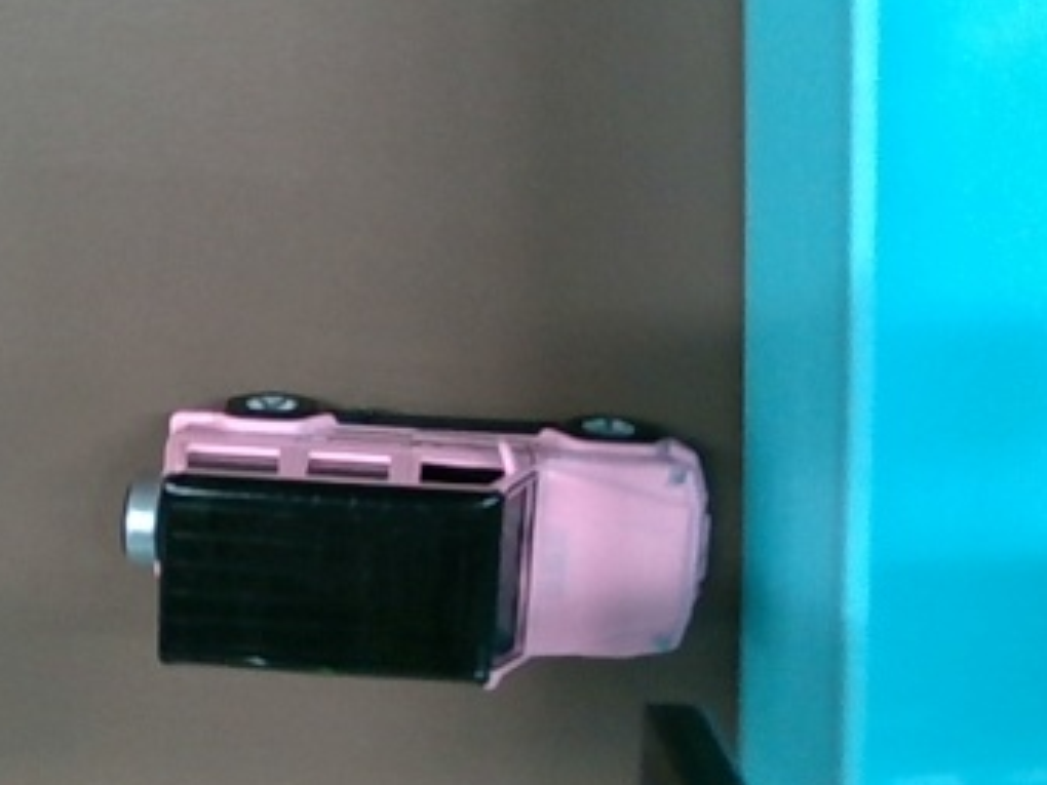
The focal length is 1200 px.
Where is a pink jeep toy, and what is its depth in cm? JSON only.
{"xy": [315, 540], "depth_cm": 22.5}
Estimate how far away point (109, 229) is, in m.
0.259
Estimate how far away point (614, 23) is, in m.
0.249
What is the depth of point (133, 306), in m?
0.261
